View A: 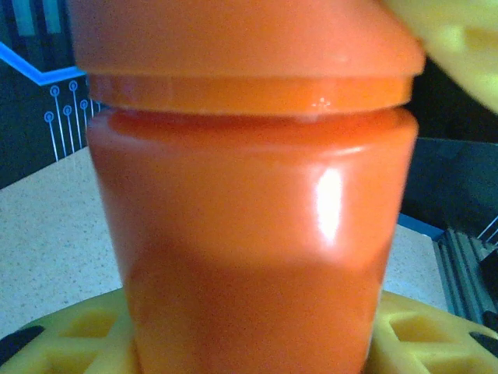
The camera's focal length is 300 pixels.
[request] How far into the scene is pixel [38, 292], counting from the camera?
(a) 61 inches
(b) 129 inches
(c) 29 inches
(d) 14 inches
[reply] (d)
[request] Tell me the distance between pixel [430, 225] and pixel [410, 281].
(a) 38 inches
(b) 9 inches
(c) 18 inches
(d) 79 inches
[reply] (b)
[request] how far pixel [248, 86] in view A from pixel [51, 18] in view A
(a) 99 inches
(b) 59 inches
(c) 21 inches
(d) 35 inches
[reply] (c)
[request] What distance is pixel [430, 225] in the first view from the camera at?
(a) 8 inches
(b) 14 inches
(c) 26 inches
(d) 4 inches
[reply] (c)
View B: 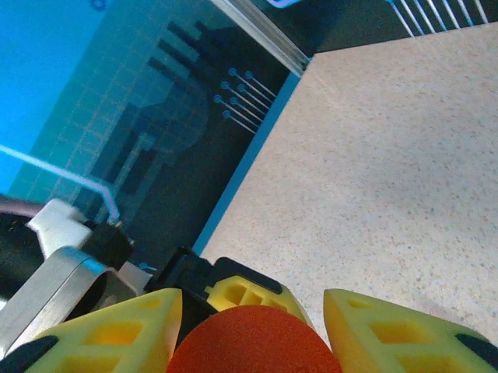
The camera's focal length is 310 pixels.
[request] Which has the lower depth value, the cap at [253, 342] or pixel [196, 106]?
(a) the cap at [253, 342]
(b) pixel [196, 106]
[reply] (a)
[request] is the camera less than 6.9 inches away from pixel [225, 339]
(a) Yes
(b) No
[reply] (a)
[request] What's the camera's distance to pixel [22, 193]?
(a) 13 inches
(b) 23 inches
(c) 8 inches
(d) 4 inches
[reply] (b)
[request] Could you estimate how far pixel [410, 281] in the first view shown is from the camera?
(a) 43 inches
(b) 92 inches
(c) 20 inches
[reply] (c)
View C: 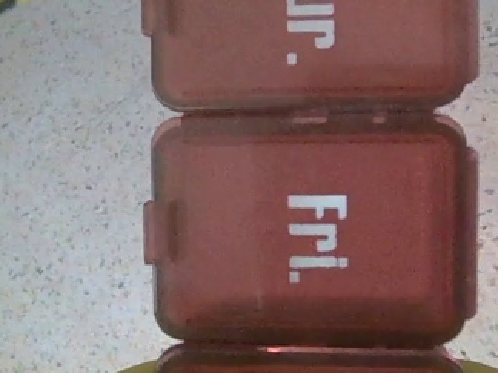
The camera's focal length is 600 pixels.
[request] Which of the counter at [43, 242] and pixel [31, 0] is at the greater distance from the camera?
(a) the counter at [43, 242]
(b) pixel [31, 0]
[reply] (b)
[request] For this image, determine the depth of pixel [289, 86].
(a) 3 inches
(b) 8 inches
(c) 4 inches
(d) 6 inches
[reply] (a)
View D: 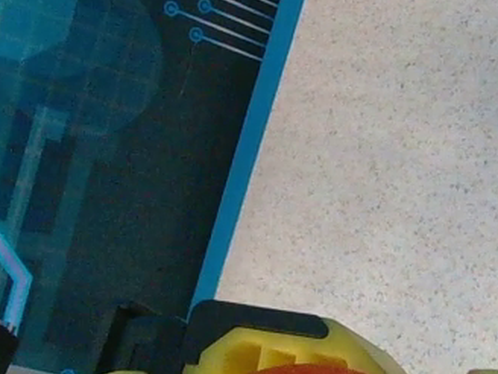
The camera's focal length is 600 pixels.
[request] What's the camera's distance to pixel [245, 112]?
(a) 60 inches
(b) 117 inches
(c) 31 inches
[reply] (c)
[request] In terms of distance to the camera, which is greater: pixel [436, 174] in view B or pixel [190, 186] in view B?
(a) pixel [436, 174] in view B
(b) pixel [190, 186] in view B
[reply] (b)
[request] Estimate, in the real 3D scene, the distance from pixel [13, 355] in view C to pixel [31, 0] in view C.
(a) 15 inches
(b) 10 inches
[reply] (b)
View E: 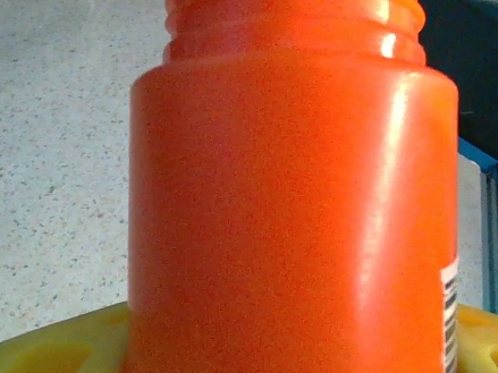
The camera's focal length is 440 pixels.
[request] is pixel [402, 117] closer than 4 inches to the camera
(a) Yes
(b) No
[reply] (a)
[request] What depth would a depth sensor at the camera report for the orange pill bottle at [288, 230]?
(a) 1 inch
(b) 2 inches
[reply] (b)
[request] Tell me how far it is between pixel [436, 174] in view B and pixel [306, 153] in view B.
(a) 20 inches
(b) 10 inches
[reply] (b)
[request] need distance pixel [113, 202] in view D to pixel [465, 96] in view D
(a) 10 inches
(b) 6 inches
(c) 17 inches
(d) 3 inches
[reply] (c)
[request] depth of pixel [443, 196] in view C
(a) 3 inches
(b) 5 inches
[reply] (a)
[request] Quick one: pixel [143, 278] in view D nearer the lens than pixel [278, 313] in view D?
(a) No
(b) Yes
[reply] (a)
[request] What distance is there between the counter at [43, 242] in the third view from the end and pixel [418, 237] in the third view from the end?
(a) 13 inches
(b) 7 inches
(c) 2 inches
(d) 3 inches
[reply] (a)
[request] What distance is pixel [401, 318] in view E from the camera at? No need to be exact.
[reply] 2 inches
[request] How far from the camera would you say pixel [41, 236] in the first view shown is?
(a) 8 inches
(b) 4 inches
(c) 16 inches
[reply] (c)
